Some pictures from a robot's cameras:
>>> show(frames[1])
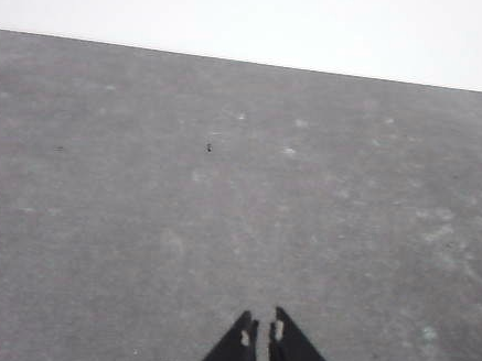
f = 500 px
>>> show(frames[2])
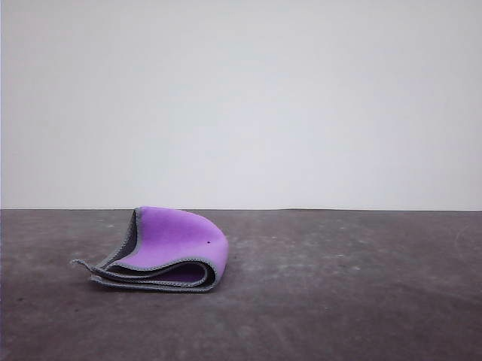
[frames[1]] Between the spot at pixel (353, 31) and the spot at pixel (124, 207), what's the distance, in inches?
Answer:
18.2 in
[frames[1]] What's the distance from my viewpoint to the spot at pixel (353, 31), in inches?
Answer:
27.3 in
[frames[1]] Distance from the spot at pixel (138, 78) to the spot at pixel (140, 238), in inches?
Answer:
12.4 in
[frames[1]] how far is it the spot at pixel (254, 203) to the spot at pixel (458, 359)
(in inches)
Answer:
7.2 in
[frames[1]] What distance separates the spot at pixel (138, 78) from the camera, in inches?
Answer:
23.9 in
